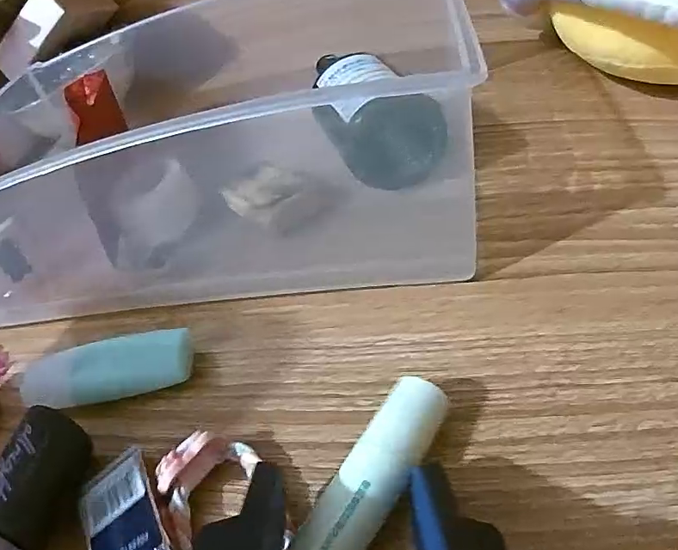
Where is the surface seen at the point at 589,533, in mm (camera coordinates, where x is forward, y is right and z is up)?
(105, 60, -60)

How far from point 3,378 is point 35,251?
0.068 metres

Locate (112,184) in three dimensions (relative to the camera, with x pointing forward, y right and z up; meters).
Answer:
(0.151, -0.069, 0.029)

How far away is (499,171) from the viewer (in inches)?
8.24

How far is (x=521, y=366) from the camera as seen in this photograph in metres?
0.144

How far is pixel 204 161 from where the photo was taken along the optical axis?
14.3 cm

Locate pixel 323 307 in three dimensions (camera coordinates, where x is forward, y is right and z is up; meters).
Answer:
(0.178, -0.005, -0.011)

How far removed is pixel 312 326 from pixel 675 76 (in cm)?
20.5

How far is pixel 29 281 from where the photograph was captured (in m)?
0.192

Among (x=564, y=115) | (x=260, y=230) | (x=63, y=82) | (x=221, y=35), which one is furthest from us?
(x=63, y=82)

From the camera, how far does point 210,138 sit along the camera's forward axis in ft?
0.448

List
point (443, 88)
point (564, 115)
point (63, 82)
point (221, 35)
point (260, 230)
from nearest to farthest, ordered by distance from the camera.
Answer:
point (443, 88)
point (260, 230)
point (564, 115)
point (221, 35)
point (63, 82)

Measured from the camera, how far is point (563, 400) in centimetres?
13.2

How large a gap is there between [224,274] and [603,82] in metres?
0.219

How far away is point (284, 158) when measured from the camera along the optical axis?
0.462 feet

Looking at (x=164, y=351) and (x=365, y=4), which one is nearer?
(x=164, y=351)

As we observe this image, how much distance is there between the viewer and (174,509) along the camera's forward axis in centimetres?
13.0

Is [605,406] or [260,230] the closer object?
[605,406]

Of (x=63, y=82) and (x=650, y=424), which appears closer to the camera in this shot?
(x=650, y=424)

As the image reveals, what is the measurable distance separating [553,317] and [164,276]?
0.133 m

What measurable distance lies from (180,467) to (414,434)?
0.067 m

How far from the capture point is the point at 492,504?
11.7 cm

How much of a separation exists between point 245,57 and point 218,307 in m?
0.159
